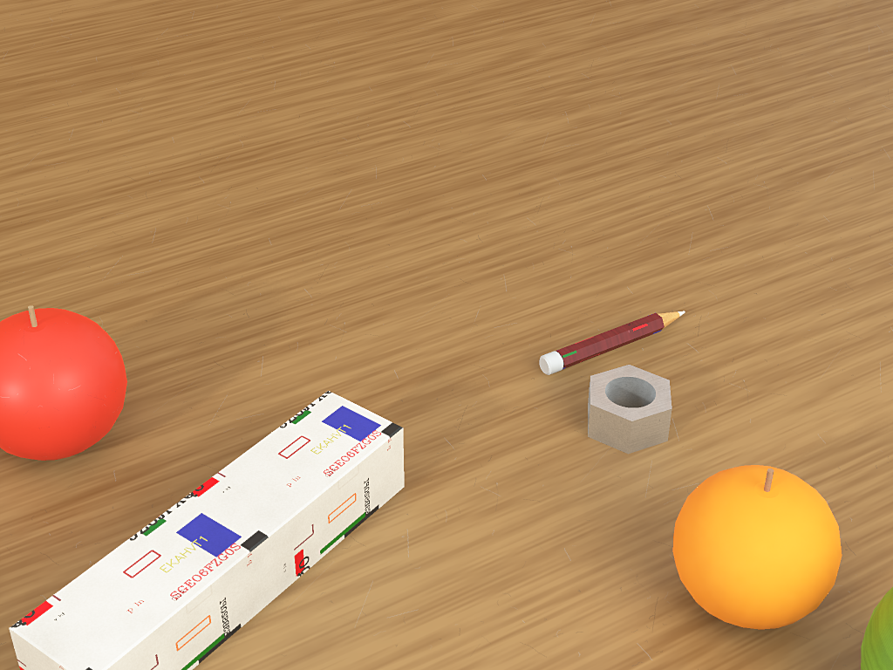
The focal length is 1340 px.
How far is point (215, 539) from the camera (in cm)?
54.0
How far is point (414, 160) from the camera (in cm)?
87.7
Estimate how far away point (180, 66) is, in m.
0.993
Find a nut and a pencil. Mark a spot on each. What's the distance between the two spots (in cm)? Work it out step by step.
Nut: pixel (623, 420), depth: about 63.0 cm
Pencil: pixel (605, 342), depth: about 69.9 cm
Gap across the image: about 3.7 cm
Depth gap = 69.9 - 63.0 = 6.9 cm
Distance = sqrt(gap across the image^2 + depth gap^2) = sqrt(3.7^2 + 6.9^2) = 7.8 cm
